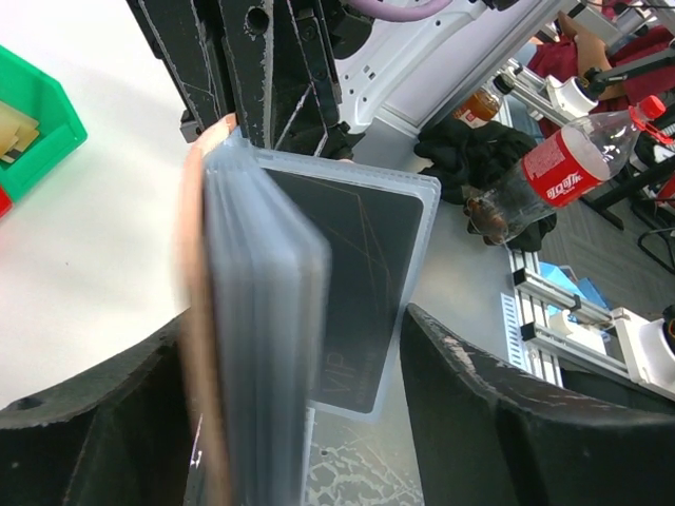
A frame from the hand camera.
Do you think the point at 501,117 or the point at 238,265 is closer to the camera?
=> The point at 238,265 sits closer.
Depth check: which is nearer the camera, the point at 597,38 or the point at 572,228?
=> The point at 597,38 sits closer.
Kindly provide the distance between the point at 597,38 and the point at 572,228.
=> Straight line: 239.3 cm.
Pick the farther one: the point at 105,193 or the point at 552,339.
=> The point at 552,339, I'd say.
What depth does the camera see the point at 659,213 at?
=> Close to 396.0 cm.
